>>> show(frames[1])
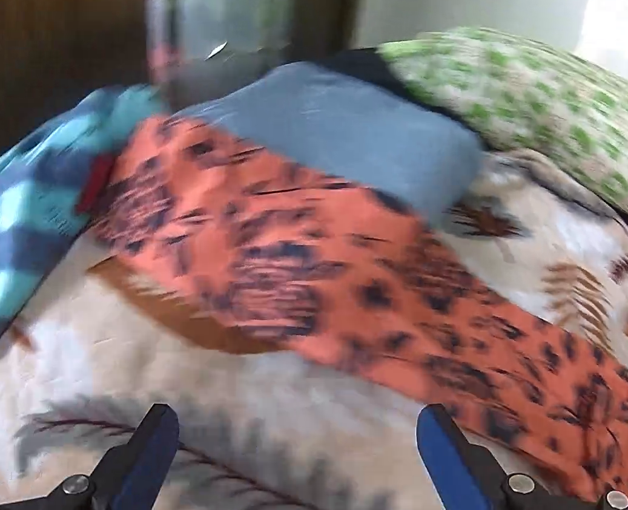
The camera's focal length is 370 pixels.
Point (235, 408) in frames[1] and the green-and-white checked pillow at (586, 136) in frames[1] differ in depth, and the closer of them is point (235, 408) in frames[1].
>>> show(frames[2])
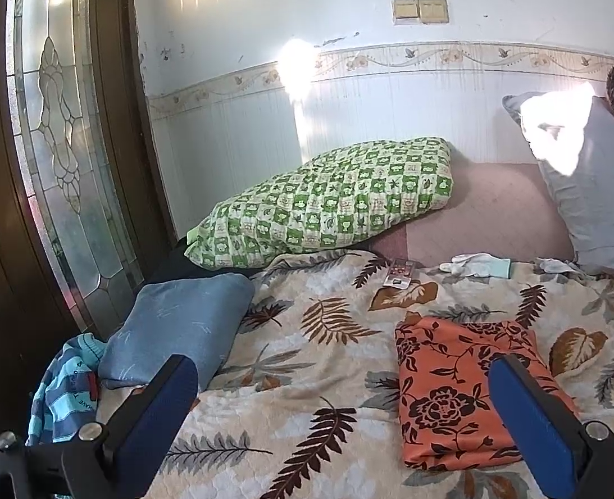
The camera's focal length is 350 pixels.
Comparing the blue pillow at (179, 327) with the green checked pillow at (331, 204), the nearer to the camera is the blue pillow.
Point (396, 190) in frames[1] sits 0.282 meters from the camera.
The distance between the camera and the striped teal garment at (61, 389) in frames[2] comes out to 0.442 meters.
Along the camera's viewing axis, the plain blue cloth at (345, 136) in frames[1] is 0.326 meters out.
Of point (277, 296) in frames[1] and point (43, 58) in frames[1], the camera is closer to point (277, 296) in frames[1].
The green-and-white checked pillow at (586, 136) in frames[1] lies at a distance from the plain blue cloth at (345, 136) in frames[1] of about 0.337 meters.
